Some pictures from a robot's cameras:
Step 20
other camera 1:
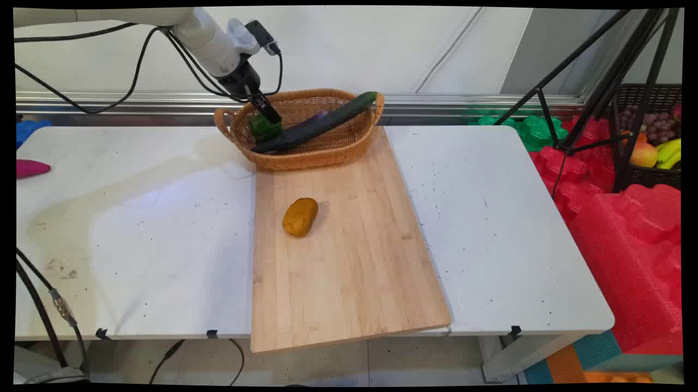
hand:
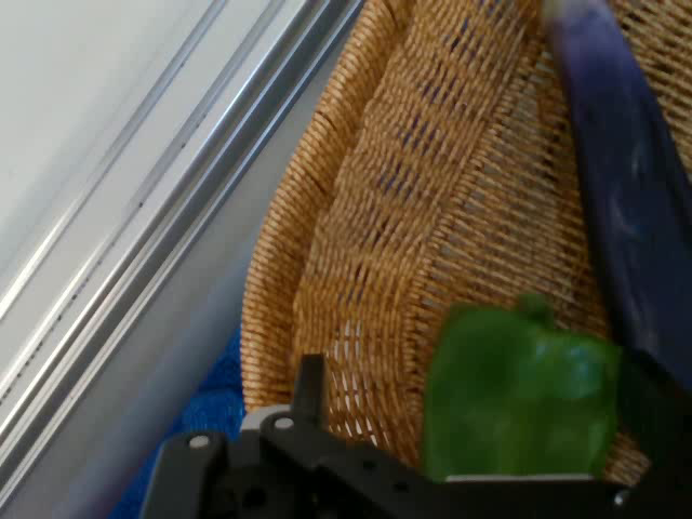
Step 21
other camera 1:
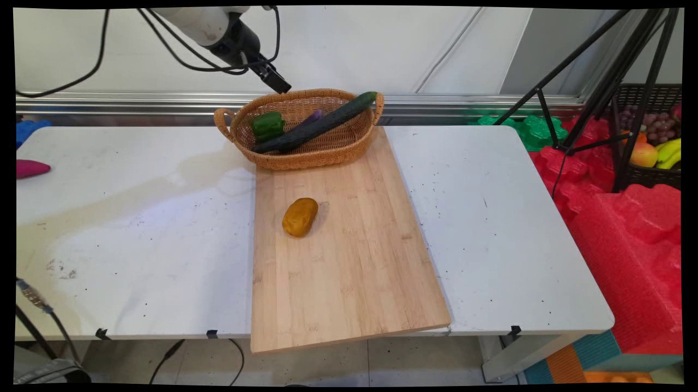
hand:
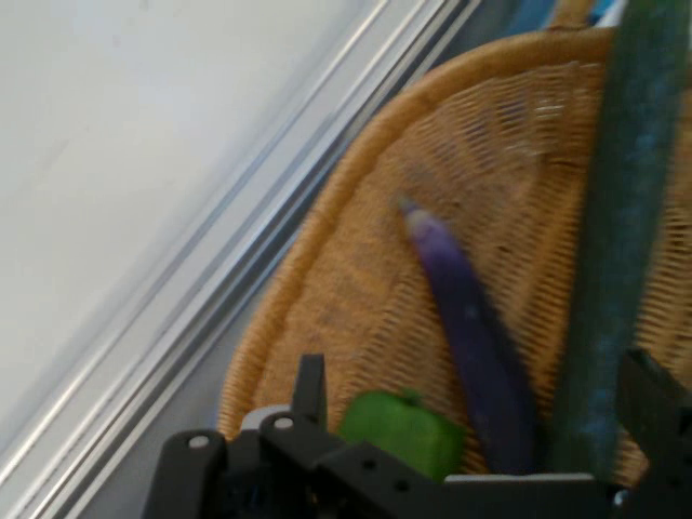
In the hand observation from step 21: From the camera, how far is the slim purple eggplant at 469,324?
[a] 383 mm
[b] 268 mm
[a]

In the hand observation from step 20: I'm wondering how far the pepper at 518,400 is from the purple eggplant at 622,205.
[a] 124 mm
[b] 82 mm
[b]

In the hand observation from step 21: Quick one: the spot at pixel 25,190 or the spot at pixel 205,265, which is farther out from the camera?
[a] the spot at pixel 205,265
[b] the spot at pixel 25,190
[a]

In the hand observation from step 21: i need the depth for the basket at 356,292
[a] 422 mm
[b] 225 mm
[a]

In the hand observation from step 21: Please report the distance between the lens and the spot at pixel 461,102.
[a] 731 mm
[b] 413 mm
[b]

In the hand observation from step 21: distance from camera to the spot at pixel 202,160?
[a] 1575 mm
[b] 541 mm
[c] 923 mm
[b]

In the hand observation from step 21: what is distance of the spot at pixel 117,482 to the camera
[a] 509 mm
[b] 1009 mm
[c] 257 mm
[a]

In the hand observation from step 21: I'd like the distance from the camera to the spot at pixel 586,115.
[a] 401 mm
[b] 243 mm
[a]

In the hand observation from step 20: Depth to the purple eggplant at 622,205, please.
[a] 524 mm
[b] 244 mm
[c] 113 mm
[b]

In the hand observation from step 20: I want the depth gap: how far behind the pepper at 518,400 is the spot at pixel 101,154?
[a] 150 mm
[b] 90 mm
[a]

